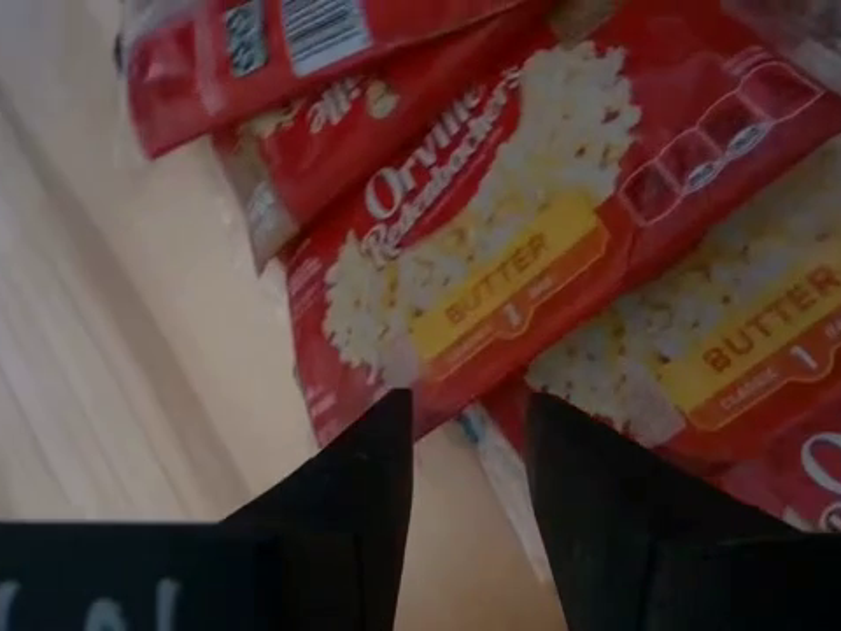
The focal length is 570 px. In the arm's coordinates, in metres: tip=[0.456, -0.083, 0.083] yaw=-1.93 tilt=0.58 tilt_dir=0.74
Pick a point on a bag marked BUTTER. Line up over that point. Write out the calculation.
Bag marked BUTTER: at (510, 288)
Spot straight below the gripper: (576, 364)
Error right in the picture: about -0.013 m
Error up in the picture: about 0.023 m
Picture right, in the arm's axes = (cos(yaw), sin(yaw)) = (cos(-1.93), sin(-1.93)) = (-0.352, -0.936)
Picture up, in the arm's axes = (-sin(yaw), cos(yaw)) = (0.936, -0.352)
Move = error right * picture right + error up * picture up = -0.013 * (-0.352, -0.936) + 0.023 * (0.936, -0.352) = (0.026, 0.004) m
Target = tip + move = (0.456, -0.083) + (0.026, 0.004) = (0.482, -0.079) m
Distance to move = sqrt(0.026^2 + 0.004^2) = 0.026 m
Lined up already (within 0.02 m)? 0.026 >= 0.02, so no
